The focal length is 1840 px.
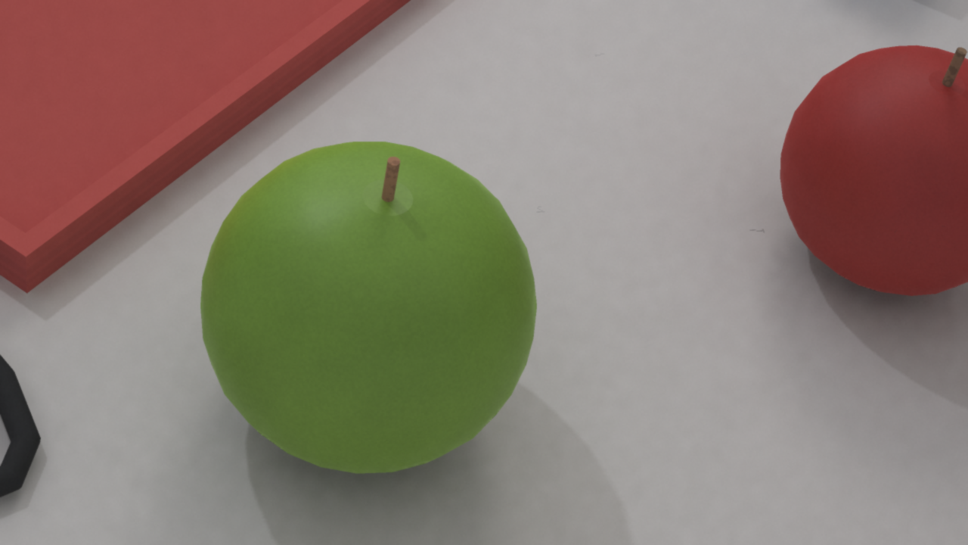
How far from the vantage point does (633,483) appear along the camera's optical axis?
0.413m

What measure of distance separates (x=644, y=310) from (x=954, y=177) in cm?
8.0

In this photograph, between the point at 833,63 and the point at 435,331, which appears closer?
the point at 435,331

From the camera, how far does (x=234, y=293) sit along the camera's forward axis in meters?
0.368

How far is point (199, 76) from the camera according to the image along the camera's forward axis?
477 mm

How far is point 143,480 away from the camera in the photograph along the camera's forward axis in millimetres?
393

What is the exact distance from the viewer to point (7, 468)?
382 millimetres

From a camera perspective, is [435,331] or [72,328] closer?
[435,331]

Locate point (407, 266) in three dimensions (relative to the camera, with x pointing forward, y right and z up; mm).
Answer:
(361, -15, 1)

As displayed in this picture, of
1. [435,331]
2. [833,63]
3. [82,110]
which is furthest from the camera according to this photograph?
[833,63]

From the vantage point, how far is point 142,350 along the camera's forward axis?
1.367 feet

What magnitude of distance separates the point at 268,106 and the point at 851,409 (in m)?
0.166

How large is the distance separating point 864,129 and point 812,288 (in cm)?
5.0

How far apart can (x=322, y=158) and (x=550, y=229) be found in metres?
0.099

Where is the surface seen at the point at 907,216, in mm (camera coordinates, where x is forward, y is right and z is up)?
(429, 98, 13)

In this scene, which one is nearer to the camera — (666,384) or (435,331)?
(435,331)

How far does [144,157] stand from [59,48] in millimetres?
54

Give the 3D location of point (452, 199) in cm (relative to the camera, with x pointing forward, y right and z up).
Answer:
(37.4, -0.6, 1.5)

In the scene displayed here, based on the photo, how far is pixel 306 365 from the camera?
36.0cm

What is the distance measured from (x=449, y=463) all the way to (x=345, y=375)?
0.057 meters

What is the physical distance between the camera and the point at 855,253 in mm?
440

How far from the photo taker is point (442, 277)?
0.363 meters

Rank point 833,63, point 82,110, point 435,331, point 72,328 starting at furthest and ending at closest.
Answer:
point 833,63 > point 82,110 > point 72,328 > point 435,331
